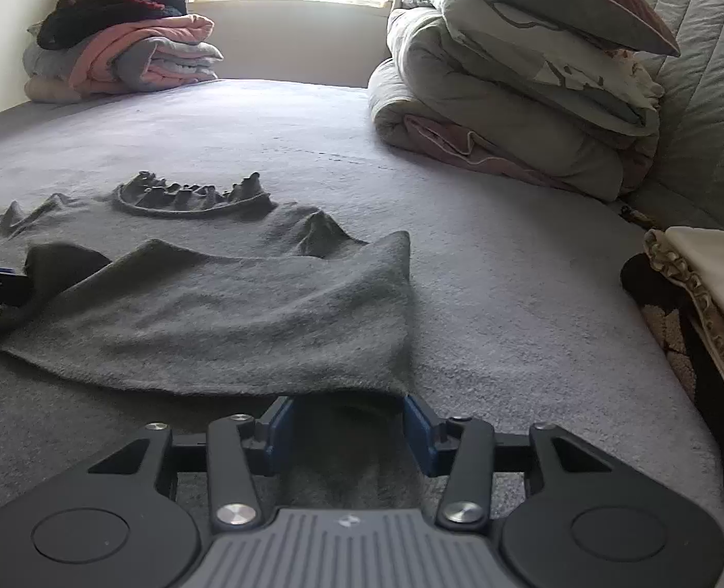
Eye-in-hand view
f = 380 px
Query: Which of the shirt at column 231, row 310 and point column 295, row 36 is the camera farther from?
Result: point column 295, row 36
Query: Which of point column 214, row 209 and point column 31, row 344 is the camera farther from?
Result: point column 214, row 209
Query: Which of point column 86, row 52 and point column 116, row 455 is the camera farther from?
Result: point column 86, row 52
